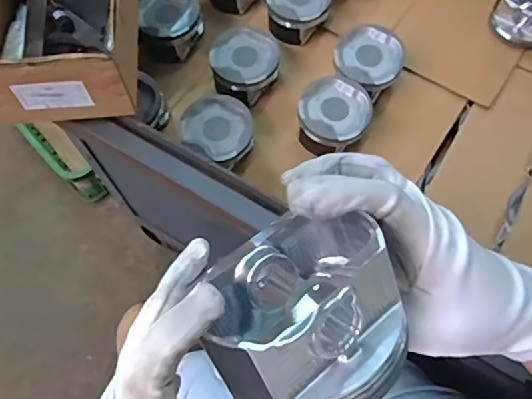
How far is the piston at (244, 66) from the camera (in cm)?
70.2
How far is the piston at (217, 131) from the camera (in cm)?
66.0
